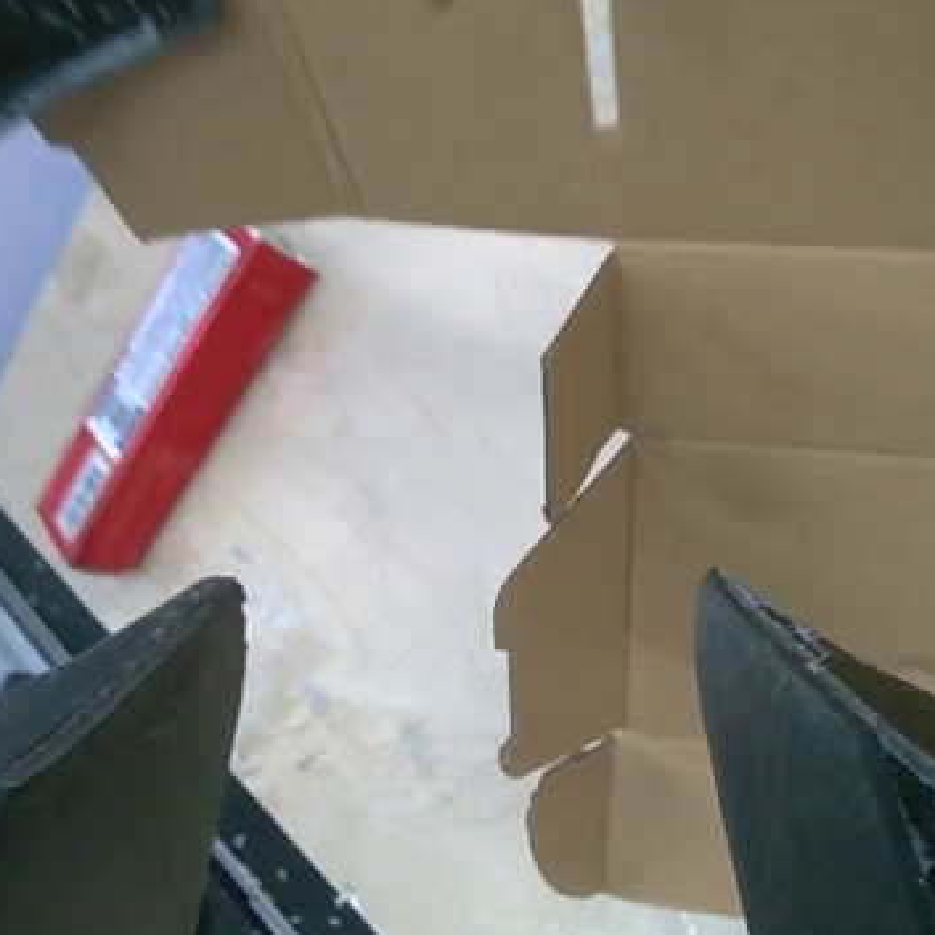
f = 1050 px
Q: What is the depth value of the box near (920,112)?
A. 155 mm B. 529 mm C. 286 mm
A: A
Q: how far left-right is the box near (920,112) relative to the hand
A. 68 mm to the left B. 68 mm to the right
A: B
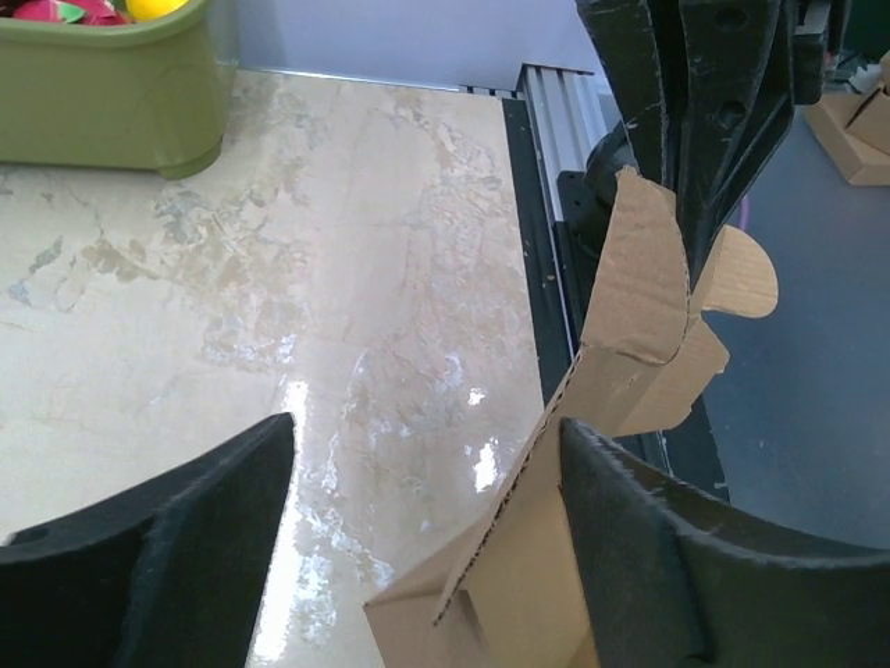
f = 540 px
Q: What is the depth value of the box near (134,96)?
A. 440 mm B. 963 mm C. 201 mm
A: A
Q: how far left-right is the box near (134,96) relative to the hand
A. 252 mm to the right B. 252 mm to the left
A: B
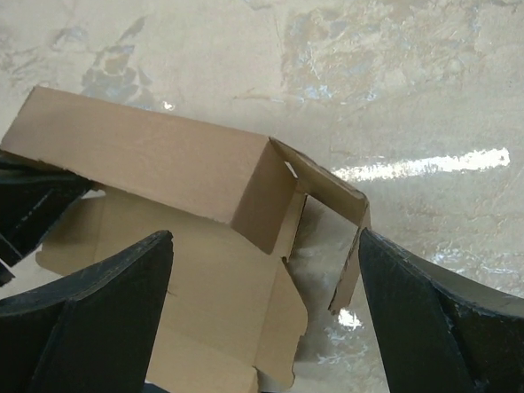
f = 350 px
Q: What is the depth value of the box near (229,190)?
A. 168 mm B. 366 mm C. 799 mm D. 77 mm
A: A
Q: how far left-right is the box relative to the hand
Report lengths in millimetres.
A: 17 mm to the left.
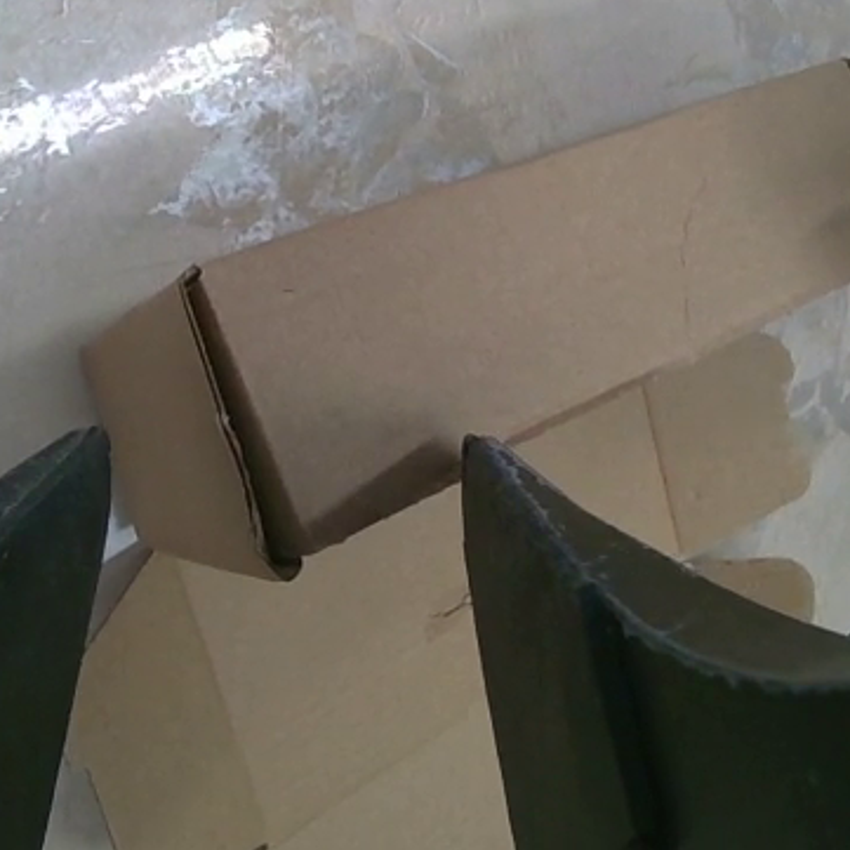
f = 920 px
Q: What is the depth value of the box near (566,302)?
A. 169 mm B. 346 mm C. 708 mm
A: A
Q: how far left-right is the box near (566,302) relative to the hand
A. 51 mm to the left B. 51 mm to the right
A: B
